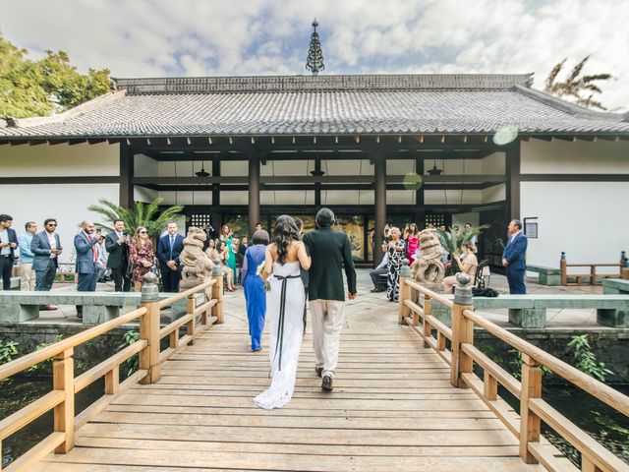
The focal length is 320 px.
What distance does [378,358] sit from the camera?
13.9 ft

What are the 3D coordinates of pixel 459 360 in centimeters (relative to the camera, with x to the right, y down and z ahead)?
(159, 137, 348)

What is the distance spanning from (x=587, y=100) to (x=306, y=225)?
21579mm

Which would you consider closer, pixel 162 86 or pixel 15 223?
pixel 15 223

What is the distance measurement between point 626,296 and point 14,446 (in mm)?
8691

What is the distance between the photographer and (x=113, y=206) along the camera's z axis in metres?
7.96

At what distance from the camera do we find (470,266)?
6.21 meters

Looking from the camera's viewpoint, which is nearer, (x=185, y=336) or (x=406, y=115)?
(x=185, y=336)

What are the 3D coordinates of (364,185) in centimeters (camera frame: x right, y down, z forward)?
(192, -196, 1226)

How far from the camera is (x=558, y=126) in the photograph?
9.16m

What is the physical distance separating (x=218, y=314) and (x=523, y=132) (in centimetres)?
915

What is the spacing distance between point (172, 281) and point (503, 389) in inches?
251

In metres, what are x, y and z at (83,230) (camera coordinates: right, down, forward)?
(-4.22, -0.10, 5.76)

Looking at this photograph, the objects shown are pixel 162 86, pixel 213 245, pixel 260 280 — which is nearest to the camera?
pixel 260 280

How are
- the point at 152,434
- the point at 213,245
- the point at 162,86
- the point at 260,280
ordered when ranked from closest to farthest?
the point at 152,434 → the point at 260,280 → the point at 213,245 → the point at 162,86

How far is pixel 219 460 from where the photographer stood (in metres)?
2.40

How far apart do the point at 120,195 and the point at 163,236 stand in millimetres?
4972

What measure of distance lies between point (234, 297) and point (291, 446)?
5.36 meters

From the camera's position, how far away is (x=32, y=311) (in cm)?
555

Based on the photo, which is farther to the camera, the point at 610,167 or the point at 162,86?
the point at 162,86

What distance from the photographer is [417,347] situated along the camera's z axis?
15.0 ft

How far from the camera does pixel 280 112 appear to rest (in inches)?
485

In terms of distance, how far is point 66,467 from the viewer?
7.61 ft
